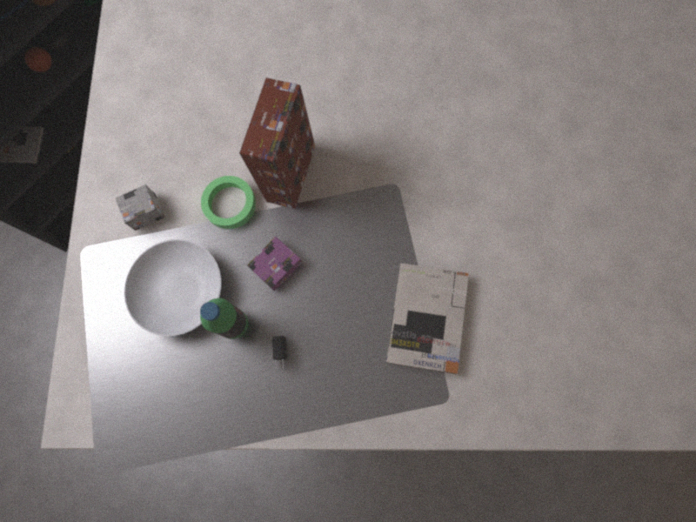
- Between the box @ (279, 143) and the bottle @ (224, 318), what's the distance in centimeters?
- Around 31 centimetres.
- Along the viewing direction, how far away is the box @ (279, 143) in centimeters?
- About 86 centimetres.
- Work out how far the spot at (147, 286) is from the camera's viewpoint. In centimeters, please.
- Estimated at 103 centimetres.
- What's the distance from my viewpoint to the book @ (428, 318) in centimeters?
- I'd say 97 centimetres.
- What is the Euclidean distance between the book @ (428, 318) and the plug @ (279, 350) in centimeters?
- That's roughly 28 centimetres.
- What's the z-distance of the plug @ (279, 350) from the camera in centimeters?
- Depth: 96 centimetres.
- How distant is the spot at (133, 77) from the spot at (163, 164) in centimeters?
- My estimate is 23 centimetres.
